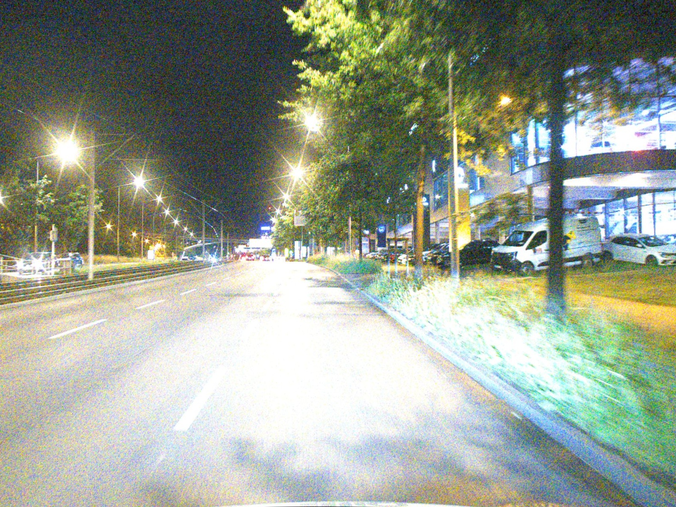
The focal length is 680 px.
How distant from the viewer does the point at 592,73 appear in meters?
11.0

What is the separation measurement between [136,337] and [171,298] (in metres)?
9.28

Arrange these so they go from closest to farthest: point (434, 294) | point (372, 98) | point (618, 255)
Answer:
point (434, 294), point (372, 98), point (618, 255)

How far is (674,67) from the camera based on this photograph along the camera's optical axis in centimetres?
1079

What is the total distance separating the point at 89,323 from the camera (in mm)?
13374

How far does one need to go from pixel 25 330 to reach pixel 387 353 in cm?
693

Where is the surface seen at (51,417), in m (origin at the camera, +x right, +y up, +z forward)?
(-2.59, -1.41, 6.09)

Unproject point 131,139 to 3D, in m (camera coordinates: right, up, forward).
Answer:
(-10.80, 5.66, 35.26)

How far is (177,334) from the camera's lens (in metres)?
11.9

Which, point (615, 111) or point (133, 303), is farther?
point (133, 303)

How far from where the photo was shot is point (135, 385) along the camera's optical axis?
300 inches

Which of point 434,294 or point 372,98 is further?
point 372,98

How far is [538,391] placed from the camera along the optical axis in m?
6.77

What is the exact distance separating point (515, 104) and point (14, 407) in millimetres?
9852

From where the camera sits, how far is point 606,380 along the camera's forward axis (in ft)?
22.5

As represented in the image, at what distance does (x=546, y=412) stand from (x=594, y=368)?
140 cm

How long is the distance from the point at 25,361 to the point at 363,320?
25.1ft

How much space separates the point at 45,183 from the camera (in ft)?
213

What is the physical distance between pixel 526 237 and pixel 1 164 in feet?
170

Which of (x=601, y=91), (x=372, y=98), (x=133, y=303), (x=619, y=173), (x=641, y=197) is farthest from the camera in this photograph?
(x=641, y=197)

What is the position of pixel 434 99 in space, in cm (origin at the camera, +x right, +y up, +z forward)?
(270, 411, 1921)

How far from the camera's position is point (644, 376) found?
6923 millimetres

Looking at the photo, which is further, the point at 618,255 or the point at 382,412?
the point at 618,255
